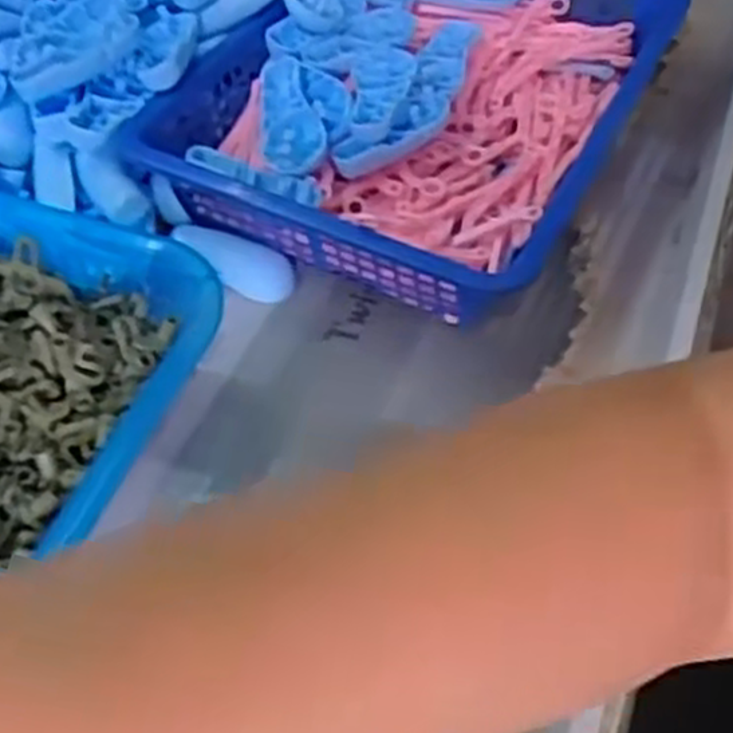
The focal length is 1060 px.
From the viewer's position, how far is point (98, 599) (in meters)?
0.19

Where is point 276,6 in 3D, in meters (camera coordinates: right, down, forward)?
(-0.050, -0.199, 0.566)

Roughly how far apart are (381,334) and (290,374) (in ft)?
0.16

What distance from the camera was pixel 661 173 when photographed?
1.933 feet

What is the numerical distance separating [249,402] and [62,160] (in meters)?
0.16

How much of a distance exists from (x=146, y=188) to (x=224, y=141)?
0.204ft

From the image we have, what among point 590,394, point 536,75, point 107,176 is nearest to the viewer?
point 590,394

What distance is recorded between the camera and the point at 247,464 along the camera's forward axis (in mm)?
461

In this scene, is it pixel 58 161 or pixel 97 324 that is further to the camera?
pixel 58 161

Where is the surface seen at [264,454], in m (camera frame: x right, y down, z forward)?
(-0.043, 0.036, 0.463)

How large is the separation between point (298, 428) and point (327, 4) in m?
0.25

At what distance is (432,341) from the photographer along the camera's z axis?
19.79 inches

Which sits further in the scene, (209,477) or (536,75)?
(536,75)

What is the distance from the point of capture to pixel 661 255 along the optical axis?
556mm

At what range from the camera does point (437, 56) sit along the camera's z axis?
0.58 m

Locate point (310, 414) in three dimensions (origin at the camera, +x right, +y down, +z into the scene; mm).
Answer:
(-25, 20, 476)

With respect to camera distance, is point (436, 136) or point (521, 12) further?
point (521, 12)

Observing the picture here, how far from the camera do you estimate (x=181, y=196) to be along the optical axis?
0.53 metres

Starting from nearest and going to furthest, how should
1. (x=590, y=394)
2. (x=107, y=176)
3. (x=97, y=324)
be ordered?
(x=590, y=394) < (x=97, y=324) < (x=107, y=176)

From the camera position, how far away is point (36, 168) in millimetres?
535

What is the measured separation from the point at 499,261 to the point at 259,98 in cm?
16.1

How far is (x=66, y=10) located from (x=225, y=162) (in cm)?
13.8

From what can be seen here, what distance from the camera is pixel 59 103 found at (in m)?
0.53
